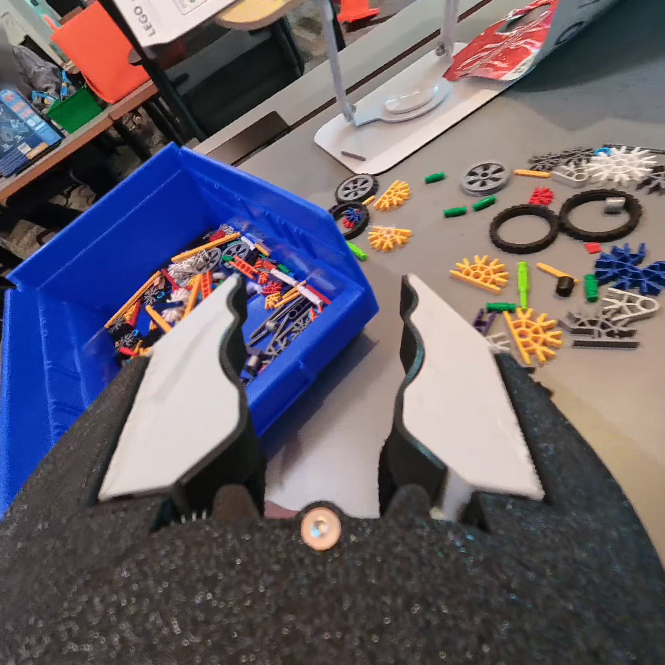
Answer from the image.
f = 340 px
| sensor-to-red crinkled bag at (505, 40) distance | 36.9 cm |
| closer to viewer the surface at (209, 540) vs the blue bin at (69, 302) | the surface at (209, 540) |
| the surface at (474, 235) z-depth | 26.2 cm |
| estimated depth of the surface at (592, 477) | 6.5 cm |
| distance between the surface at (474, 235) and the blue bin at (69, 302) | 40.8 cm |
| the surface at (642, 483) vs the surface at (343, 218) farther | the surface at (343, 218) |
| the surface at (306, 59) distance from lens | 282.9 cm |
